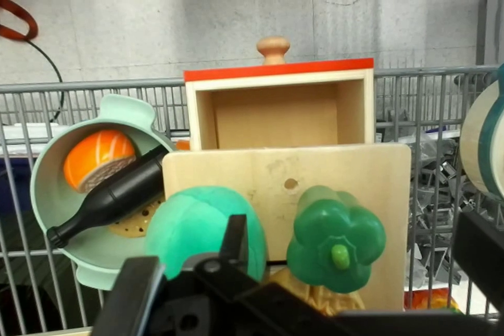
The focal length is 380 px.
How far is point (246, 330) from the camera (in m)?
0.093
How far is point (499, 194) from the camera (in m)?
0.289
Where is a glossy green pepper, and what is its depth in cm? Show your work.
Pixel: (339, 237)
Edge pixels: (293, 229), (381, 253)
Apparent span = √((381 − 293)² + (253 − 229)²) = 91 px
Real span ≈ 4.3 cm
Distance from the camera = focal length × real span / apparent span = 380 × 4.3 / 91 = 18.0 cm
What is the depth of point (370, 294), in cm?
25.0
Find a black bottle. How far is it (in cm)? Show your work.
Pixel: (133, 186)
Edge pixels: (100, 182), (122, 217)
Apparent span = √((122 − 100)² + (217 − 182)²) = 41 px
Real span ≈ 3.1 cm
Distance from the camera = focal length × real span / apparent span = 380 × 3.1 / 41 = 28.7 cm
